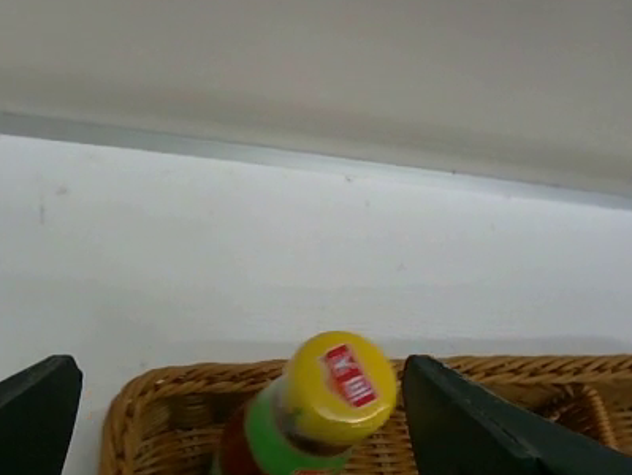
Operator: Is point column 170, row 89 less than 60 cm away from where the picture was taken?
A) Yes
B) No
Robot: A
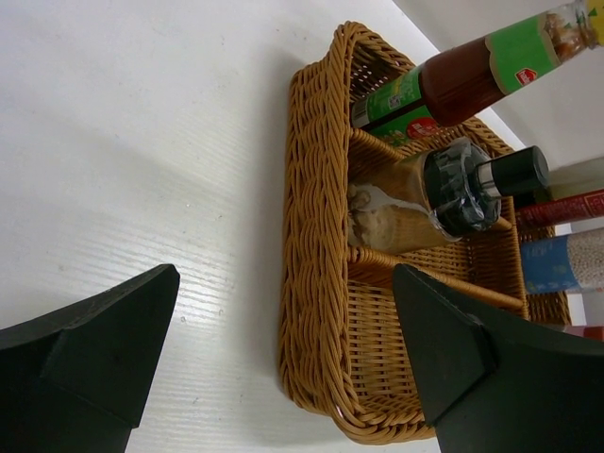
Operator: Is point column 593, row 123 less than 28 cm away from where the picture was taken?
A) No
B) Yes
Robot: A
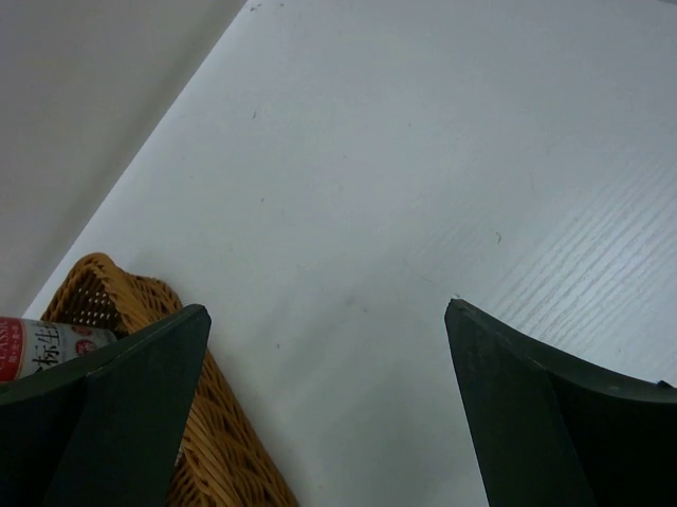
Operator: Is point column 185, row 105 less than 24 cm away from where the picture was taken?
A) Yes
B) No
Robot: B
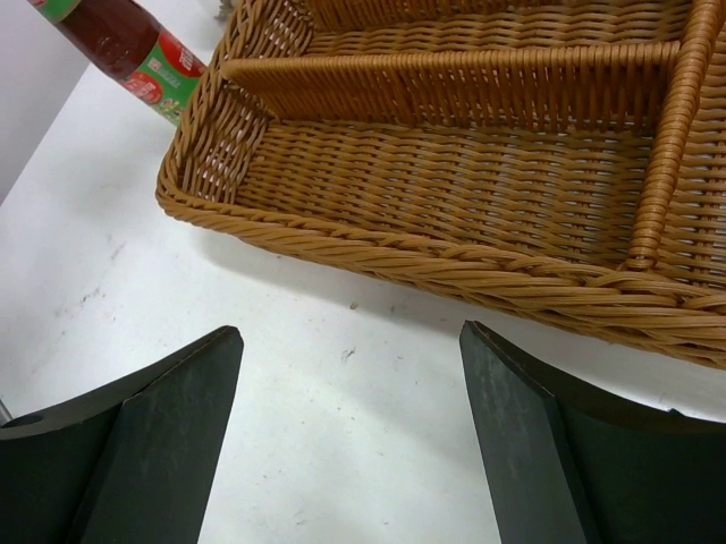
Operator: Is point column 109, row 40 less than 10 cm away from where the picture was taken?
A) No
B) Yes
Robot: A
